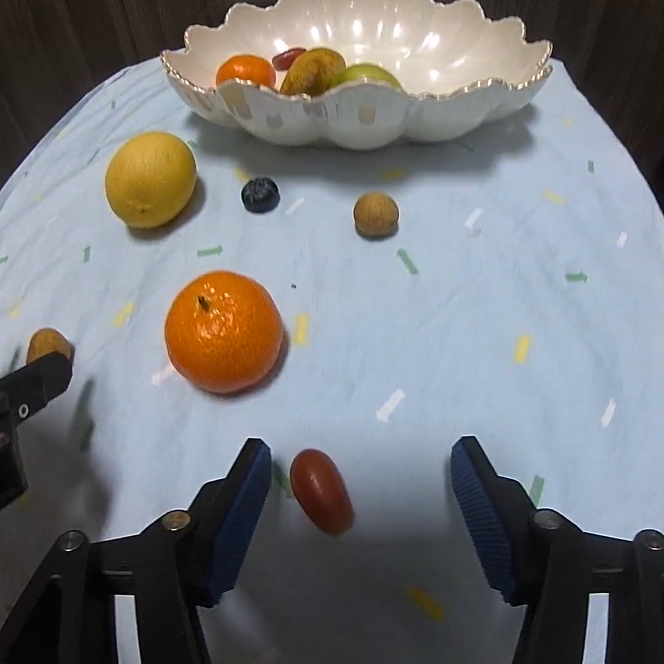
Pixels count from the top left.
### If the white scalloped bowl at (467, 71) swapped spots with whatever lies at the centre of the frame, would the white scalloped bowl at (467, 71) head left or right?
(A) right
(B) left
B

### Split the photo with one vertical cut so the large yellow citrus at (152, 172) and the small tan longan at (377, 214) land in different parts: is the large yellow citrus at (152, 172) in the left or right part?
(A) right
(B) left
B

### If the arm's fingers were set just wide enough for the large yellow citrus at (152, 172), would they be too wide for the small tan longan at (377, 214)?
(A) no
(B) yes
B

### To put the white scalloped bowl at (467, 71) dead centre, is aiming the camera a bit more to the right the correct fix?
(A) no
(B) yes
B

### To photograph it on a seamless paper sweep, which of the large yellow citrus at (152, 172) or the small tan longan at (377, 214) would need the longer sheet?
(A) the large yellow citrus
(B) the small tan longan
A

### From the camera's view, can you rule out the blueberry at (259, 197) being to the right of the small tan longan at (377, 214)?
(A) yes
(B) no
A

